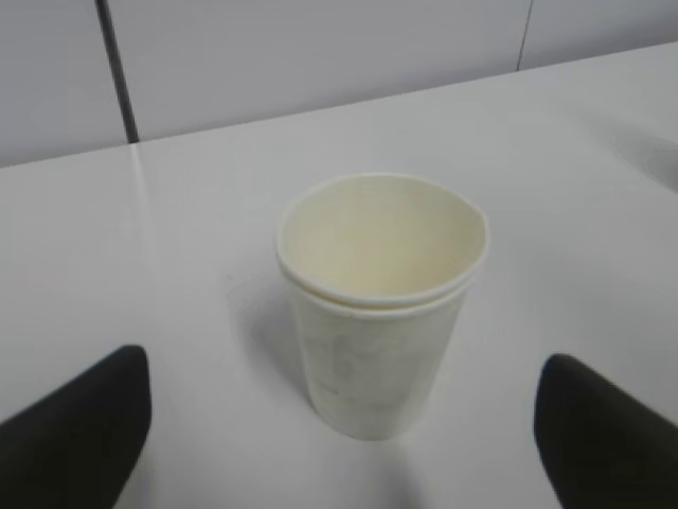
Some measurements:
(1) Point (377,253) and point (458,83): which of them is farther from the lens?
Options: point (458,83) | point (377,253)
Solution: point (458,83)
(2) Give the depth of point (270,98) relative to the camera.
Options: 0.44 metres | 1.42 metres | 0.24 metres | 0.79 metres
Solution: 0.44 metres
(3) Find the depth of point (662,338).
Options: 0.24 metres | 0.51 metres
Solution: 0.24 metres
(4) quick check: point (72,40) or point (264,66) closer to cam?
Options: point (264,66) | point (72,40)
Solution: point (72,40)
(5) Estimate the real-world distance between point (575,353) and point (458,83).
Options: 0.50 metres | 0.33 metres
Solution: 0.33 metres
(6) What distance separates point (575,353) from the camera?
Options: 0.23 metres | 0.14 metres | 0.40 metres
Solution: 0.23 metres
